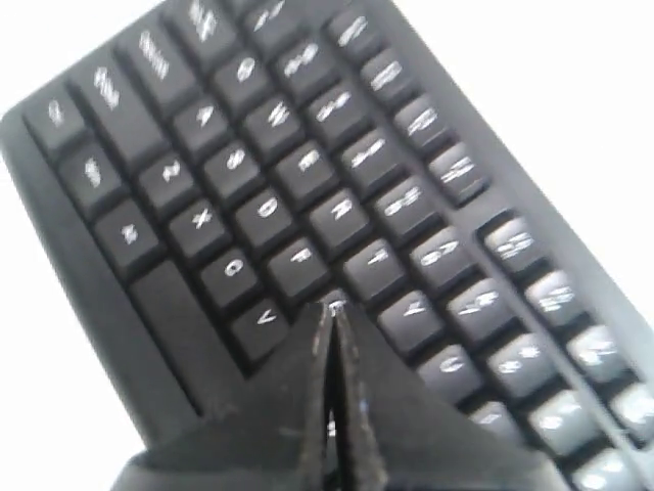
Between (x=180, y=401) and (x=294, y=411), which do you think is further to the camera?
(x=180, y=401)

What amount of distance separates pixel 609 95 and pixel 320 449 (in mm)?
177

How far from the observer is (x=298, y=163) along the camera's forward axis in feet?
0.524

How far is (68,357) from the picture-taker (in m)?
0.171

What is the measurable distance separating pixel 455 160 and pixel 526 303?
4.8cm

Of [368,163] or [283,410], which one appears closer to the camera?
[283,410]

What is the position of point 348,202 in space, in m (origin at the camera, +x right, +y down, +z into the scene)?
(0.007, -0.007, 0.157)

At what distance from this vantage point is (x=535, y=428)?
0.142 meters

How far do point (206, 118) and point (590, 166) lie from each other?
5.24 inches

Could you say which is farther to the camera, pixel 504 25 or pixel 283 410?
pixel 504 25

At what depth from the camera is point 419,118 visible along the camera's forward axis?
159 millimetres

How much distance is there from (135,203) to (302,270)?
0.059 meters

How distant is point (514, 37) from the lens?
0.187 metres

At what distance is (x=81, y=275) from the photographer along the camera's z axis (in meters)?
0.164

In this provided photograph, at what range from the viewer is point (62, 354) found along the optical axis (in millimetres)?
171

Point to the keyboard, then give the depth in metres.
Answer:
[255,153], 0.163 metres

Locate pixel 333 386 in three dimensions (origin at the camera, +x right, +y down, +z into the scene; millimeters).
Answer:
(2, 33, 104)

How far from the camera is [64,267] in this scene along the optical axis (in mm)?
165
